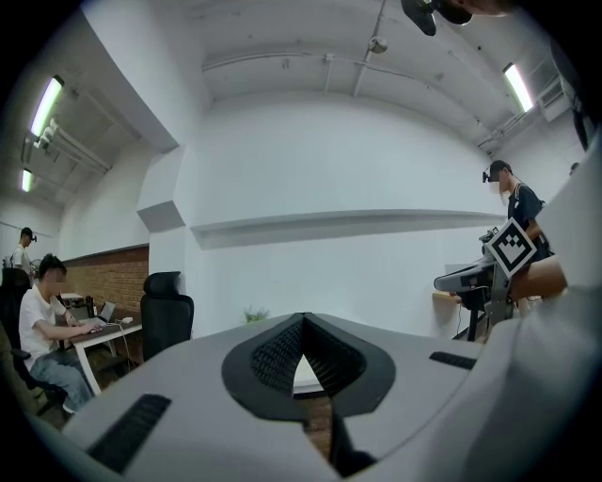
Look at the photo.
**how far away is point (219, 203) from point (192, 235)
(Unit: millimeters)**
About 320 mm

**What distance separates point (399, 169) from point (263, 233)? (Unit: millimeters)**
About 1291 mm

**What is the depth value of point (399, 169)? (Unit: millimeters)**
About 1029 mm

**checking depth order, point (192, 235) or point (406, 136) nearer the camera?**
Point (192, 235)

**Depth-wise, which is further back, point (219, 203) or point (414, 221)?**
Point (414, 221)

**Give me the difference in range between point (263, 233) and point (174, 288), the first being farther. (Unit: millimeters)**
About 382 mm

